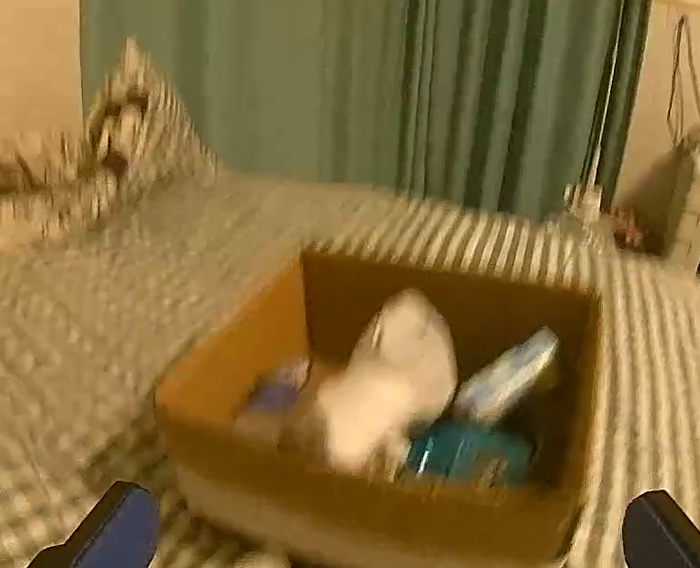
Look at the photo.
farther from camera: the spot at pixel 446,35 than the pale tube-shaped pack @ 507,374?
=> yes
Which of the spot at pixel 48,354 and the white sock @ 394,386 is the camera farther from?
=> the spot at pixel 48,354
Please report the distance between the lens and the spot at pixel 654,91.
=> ~71.6 inches
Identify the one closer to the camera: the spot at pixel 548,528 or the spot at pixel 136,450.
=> the spot at pixel 548,528
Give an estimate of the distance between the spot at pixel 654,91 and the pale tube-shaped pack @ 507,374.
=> ~78.5 inches
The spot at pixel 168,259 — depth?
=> ~23.3 inches
